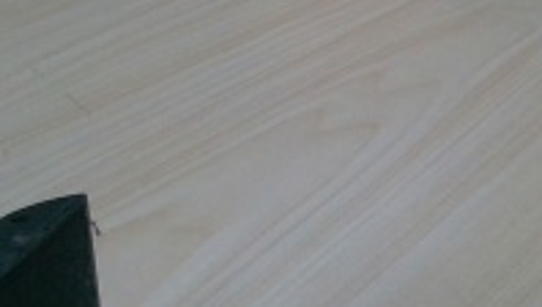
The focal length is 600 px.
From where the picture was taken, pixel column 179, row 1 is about 0.310 m away.
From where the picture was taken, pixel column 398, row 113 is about 0.238 m away.
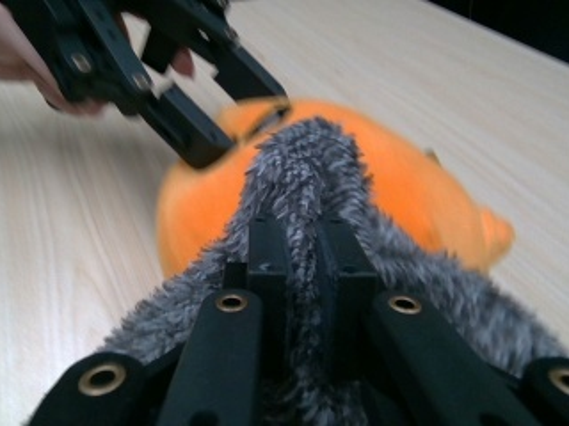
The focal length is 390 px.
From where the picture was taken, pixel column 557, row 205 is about 0.281 m away.
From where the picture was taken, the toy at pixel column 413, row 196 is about 0.130 m away.
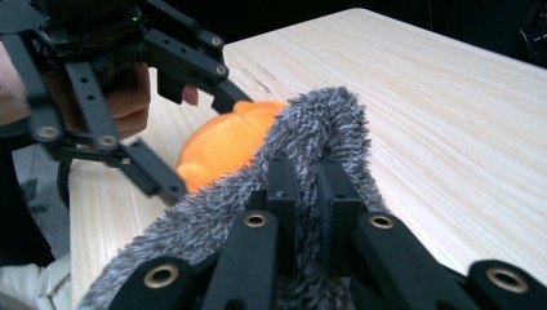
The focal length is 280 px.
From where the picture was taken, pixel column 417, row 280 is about 0.050 m away.
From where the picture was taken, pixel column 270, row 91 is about 0.401 m away.
